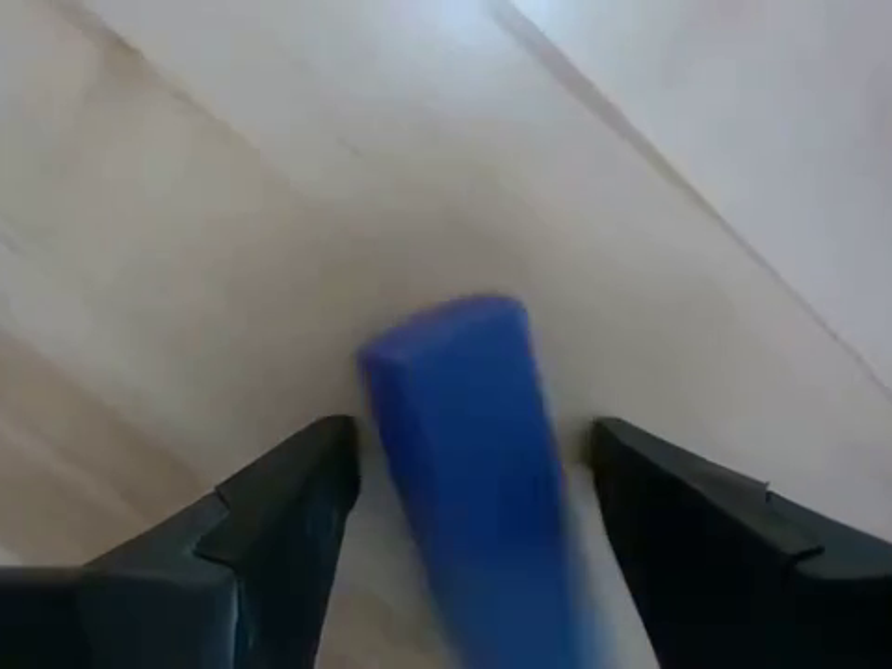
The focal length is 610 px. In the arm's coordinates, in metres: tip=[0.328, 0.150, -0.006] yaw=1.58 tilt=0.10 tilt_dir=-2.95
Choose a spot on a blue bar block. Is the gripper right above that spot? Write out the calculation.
Blue bar block: at (463, 437)
Where the gripper would land: (479, 438)
Gap right in the image ≈ -0.003 m
Gap up in the image ≈ 0.005 m
Image right, in the arm's axes = (cos(yaw), sin(yaw)) = (cos(1.58), sin(1.58)) = (-0.009, 1.000)
Image up, in the arm's axes = (-sin(yaw), cos(yaw)) = (-1.000, -0.009)
Move = gap right × image right + gap up × image up = -0.003 × (-0.009, 1.000) + 0.005 × (-1.000, -0.009) = (-0.005, -0.003) m
Target = tip + move = (0.328, 0.150) + (-0.005, -0.003) = (0.323, 0.147) m
Distance to move = √((-0.005)² + (-0.003)²) = 0.006 m
Lined up (within 0.02 m)? 0.006 < 0.02, so yes
